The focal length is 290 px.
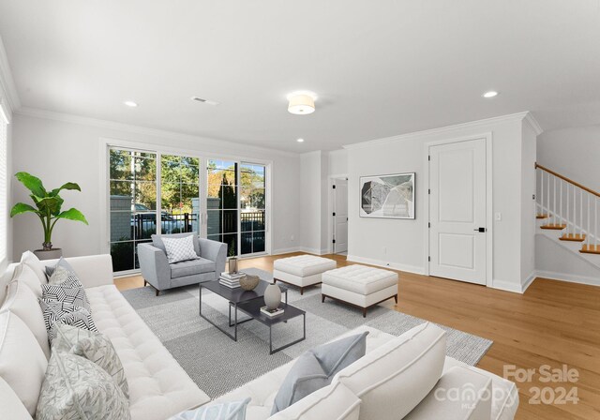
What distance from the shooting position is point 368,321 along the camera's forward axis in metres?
3.16

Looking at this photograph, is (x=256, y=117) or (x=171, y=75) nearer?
(x=171, y=75)

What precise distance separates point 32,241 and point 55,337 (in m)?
4.01

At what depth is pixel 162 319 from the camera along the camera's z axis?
10.5 ft

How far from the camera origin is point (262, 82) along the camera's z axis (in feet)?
10.4

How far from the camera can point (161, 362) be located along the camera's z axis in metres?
1.58

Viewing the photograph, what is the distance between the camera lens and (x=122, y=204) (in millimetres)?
4980

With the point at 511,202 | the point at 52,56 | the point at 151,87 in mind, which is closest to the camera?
the point at 52,56

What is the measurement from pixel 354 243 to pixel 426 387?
536 cm

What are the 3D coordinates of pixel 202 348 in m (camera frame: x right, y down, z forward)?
(-0.86, 1.21, 2.57)

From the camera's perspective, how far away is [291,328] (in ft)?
9.72

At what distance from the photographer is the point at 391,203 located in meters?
5.63

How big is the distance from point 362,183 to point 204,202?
128 inches

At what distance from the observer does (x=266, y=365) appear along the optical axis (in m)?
2.32

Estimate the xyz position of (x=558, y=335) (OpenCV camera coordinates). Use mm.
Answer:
(2502, 1212, 2846)

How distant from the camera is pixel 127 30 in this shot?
225 centimetres

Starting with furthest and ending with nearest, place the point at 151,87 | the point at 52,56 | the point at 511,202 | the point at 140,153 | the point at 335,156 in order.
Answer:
the point at 335,156
the point at 140,153
the point at 511,202
the point at 151,87
the point at 52,56

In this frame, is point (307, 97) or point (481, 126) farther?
point (481, 126)

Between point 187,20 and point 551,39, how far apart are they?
2808 mm

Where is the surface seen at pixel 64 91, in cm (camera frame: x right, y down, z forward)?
(-278, -140, 347)

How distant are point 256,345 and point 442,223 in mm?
3757

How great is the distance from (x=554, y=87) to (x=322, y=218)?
15.9 feet

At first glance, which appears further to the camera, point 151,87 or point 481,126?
point 481,126
